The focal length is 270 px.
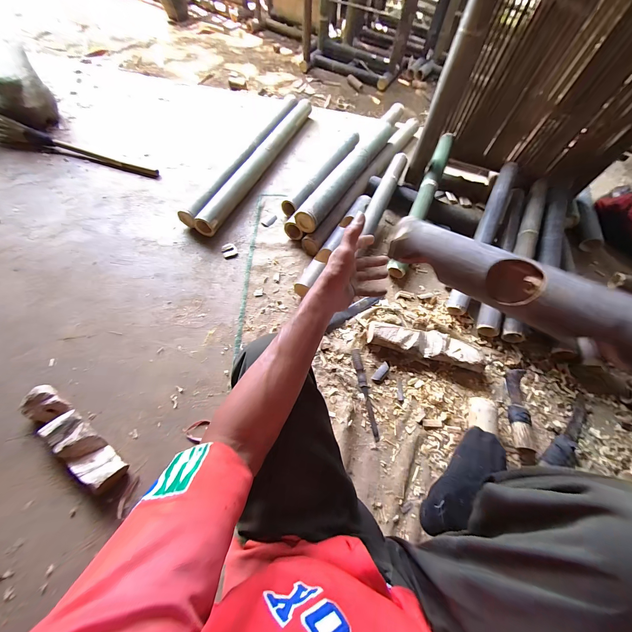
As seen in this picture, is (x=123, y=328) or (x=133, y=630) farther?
(x=123, y=328)

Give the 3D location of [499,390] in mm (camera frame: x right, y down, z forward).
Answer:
(517, 211, 759)

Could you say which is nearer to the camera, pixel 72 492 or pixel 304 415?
pixel 304 415

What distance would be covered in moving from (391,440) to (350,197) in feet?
2.788

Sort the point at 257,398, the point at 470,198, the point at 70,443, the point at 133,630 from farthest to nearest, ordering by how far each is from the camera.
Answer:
the point at 470,198
the point at 70,443
the point at 257,398
the point at 133,630

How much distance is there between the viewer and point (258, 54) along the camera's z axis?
2.102 metres

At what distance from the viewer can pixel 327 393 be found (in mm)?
731

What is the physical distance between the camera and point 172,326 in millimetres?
786

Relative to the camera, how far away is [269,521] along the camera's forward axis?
365 millimetres

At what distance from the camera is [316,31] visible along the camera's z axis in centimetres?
200.6

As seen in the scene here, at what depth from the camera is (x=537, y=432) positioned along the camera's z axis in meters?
0.704

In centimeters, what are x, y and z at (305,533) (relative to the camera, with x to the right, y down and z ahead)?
(-1.4, 30.8, 38.1)

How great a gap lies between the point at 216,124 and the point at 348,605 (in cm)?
167.6

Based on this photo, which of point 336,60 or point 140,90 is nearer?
point 140,90

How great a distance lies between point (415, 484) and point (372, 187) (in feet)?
3.404

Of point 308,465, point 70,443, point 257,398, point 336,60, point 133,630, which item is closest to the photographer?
point 133,630

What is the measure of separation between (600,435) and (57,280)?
158.1cm

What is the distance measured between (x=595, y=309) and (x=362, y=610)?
1.334 ft

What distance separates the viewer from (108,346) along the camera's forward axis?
74.1 cm

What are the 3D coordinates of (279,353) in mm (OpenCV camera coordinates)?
(-48, 50, 356)

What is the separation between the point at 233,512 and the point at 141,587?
8.3 cm

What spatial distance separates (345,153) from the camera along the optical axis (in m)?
1.196

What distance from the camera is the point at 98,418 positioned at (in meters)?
0.658
